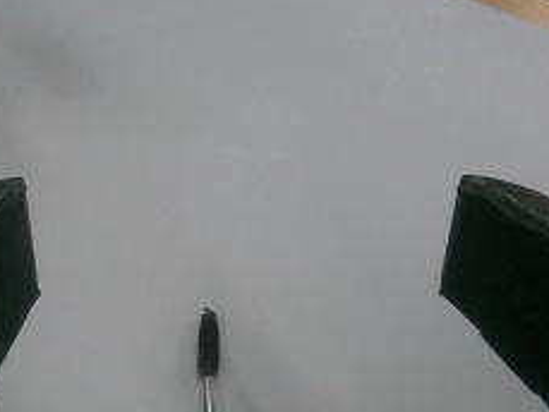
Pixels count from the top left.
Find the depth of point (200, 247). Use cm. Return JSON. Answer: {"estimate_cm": 22.1}
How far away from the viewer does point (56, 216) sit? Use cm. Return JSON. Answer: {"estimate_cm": 23.1}
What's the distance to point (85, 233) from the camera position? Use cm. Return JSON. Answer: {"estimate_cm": 22.4}
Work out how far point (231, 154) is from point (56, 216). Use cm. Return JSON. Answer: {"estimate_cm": 9.2}
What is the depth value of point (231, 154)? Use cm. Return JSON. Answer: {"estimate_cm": 26.7}
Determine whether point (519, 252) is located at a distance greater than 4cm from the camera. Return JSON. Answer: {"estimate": true}
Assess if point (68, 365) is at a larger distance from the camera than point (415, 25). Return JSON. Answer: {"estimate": false}
